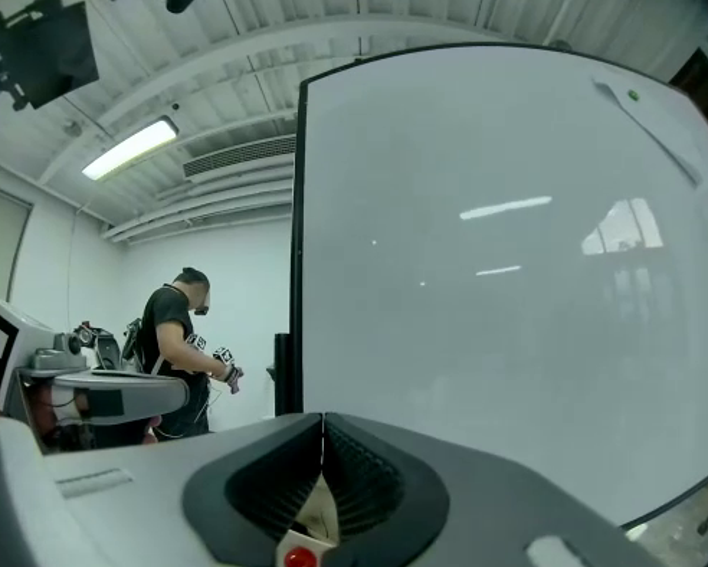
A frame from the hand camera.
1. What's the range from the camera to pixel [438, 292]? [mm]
244 mm
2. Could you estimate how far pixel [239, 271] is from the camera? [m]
2.398 m
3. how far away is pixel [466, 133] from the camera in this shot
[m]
0.276 m
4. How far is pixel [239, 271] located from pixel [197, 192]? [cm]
104.8 cm
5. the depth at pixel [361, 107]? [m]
0.339 m
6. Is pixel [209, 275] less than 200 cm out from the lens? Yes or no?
no
